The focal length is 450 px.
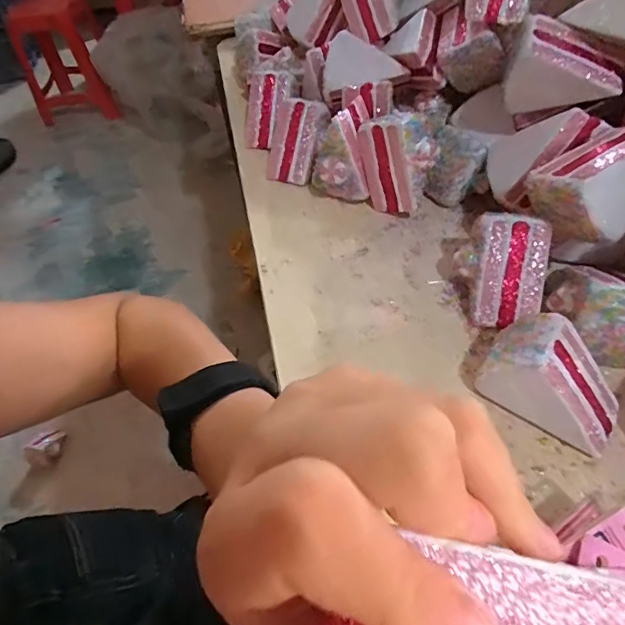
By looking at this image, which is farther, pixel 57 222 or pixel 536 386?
pixel 57 222

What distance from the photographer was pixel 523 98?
381 mm

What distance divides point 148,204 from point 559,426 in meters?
1.587

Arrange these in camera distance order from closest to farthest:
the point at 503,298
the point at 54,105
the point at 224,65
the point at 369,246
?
the point at 503,298 → the point at 369,246 → the point at 224,65 → the point at 54,105

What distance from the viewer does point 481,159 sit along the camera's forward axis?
40.1cm

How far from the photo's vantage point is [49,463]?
102.7cm

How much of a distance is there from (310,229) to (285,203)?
0.160 feet

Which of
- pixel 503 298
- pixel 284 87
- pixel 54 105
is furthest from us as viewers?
pixel 54 105

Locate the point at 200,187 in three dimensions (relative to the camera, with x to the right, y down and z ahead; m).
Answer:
(-0.445, -0.499, 1.719)

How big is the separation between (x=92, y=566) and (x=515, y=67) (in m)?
0.517

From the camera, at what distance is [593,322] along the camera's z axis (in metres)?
0.316

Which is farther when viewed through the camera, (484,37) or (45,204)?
(45,204)

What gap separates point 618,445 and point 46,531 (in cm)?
43.4

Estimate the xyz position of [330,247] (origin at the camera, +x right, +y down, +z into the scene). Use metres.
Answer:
(0.017, -0.063, 0.419)

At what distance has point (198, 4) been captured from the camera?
884mm

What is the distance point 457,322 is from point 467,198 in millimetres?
145

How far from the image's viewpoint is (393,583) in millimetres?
77

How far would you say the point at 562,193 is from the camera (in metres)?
0.310

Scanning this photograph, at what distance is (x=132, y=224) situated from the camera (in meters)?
1.587

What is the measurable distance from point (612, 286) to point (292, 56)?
1.429 feet

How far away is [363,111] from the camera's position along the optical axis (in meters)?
0.411

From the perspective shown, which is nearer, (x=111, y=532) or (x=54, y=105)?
(x=111, y=532)

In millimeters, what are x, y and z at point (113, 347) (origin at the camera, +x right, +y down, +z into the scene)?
(-127, 21, 281)
